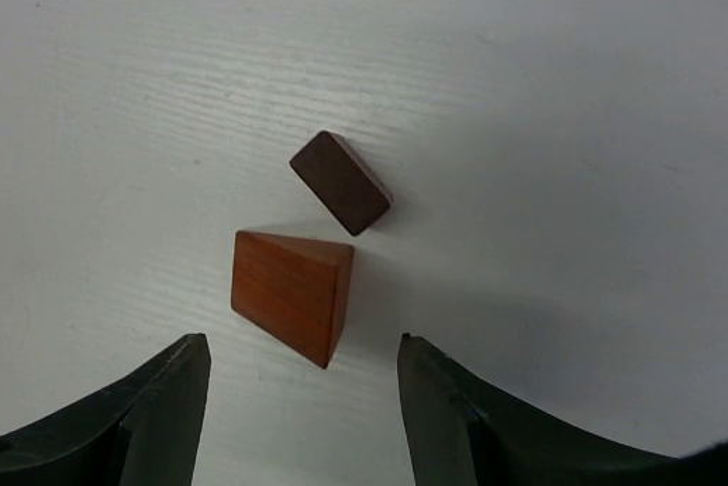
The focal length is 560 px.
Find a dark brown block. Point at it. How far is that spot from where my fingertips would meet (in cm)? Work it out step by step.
Where the fingertips would meet: pixel (300, 347), depth ≈ 14.9 cm
Dark brown block: pixel (328, 165), depth ≈ 15.3 cm
Forward = object depth - fingertip depth = 15.3 - 14.9 = 0.4 cm
Right of the fingertips ≈ 0.8 cm
Down from the fingertips ≈ -4.9 cm
Straight-line distance = √(forward² + right² + down²) = √(0.4² + 0.8² + (-4.9)²) = 5.0 cm
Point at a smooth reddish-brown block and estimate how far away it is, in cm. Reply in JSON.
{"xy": [292, 279], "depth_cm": 16.7}
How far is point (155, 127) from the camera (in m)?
0.192
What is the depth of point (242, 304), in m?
0.189
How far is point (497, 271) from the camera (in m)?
0.179
